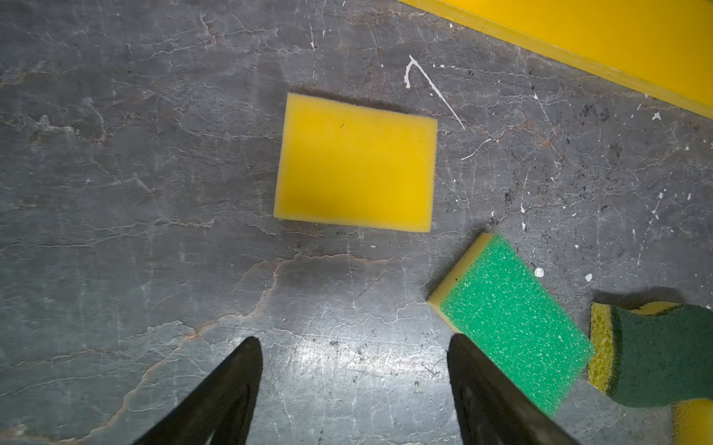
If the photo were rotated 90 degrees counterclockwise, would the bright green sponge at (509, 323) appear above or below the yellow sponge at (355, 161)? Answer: Above
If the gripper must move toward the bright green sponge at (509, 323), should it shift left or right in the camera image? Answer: Right
